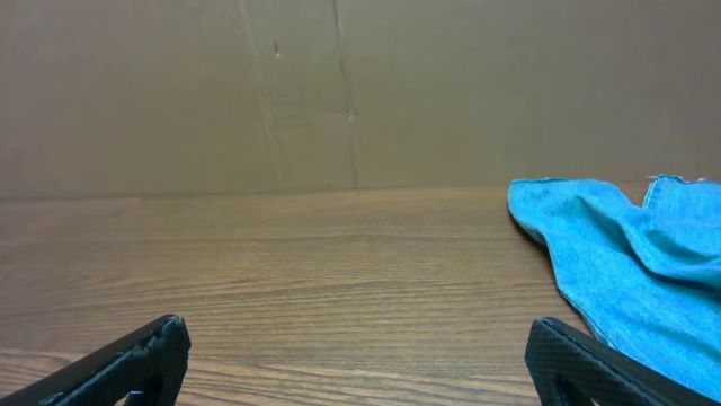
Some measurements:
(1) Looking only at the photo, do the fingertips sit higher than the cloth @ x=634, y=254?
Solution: No
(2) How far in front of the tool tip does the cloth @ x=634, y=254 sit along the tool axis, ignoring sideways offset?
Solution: 0.238 meters
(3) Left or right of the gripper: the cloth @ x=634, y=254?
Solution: Right
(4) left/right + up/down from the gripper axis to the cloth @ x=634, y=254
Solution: Right 0.276 meters, down 0.127 meters
